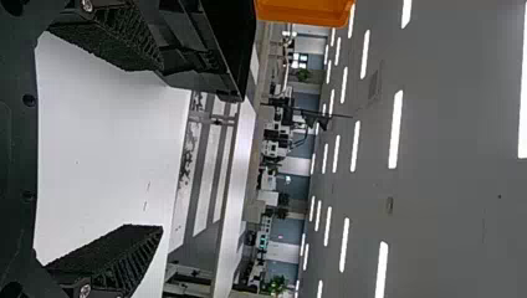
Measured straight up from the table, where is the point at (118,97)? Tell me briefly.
The point at (118,97) is 0.0 inches above the table.

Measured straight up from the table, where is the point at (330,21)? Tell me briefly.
The point at (330,21) is 11.5 inches above the table.

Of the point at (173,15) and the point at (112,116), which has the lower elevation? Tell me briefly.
The one that's lower is the point at (112,116).

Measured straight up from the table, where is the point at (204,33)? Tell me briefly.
The point at (204,33) is 5.4 inches above the table.

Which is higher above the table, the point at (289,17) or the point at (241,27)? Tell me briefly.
Of the point at (289,17) and the point at (241,27), the point at (289,17) is higher.

